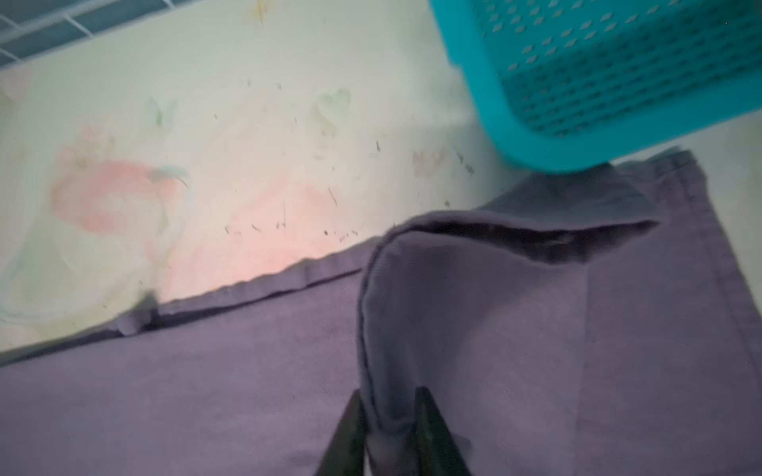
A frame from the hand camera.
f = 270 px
The horizontal offset in the image from the tool tip to the teal basket near (593, 78) is 0.166 m right.
The distance between the lens and the teal basket near (593, 78) is 0.213 m.
For the fingers to point right at the teal basket near (593, 78), the wrist-cam view says move up.
